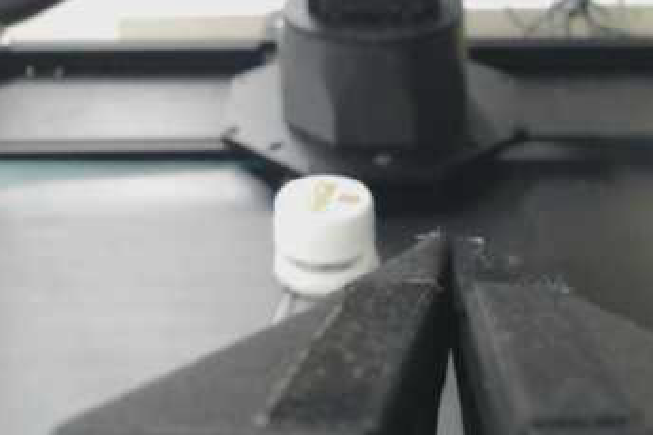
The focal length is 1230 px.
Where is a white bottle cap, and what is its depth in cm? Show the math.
Location: (323, 211)
Edge pixels: (276, 238), (374, 234)
Size in pixels = √((374 − 276)² + (238 − 234)²) = 98 px
True size ≈ 3.1 cm
Depth = focal length × true size ÷ size in pixels = 1230 × 3.1 ÷ 98 = 38.9 cm
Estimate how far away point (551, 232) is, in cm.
71.7
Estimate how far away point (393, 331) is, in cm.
11.4
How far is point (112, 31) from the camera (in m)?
1.058
